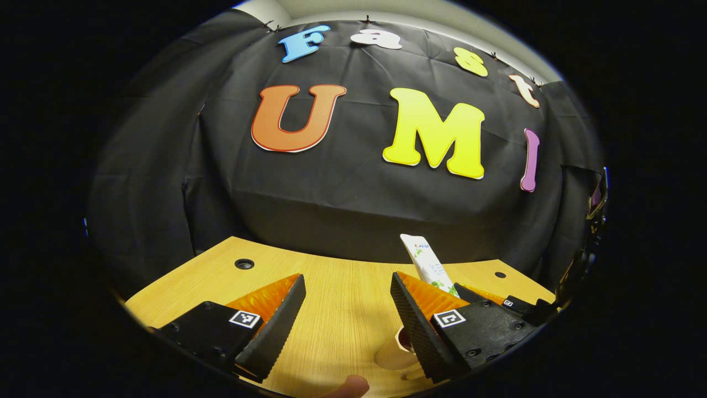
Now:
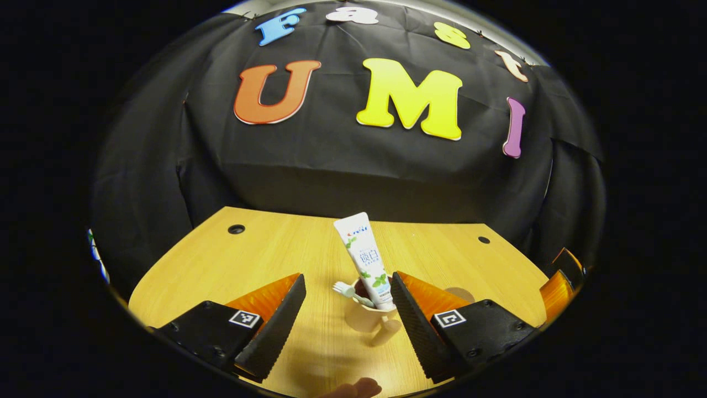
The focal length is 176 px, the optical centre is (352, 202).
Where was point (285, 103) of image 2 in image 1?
[308, 131]
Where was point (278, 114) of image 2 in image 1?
[299, 143]
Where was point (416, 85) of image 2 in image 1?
[443, 120]
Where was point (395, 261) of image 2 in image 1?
hidden
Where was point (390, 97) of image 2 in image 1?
[417, 133]
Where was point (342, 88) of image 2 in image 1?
[368, 119]
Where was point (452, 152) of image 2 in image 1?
[475, 191]
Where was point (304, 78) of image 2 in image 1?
[329, 105]
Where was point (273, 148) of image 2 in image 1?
[291, 180]
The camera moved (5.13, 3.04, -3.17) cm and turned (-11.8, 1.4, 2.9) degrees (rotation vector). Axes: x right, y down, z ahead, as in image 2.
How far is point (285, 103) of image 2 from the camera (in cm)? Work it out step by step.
Match in image 1: (308, 131)
Lens distortion: too large to triangulate
Depth ≈ 44.1 cm
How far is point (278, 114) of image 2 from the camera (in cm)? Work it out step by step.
Match in image 1: (299, 143)
Lens distortion: too large to triangulate
Depth ≈ 44.9 cm
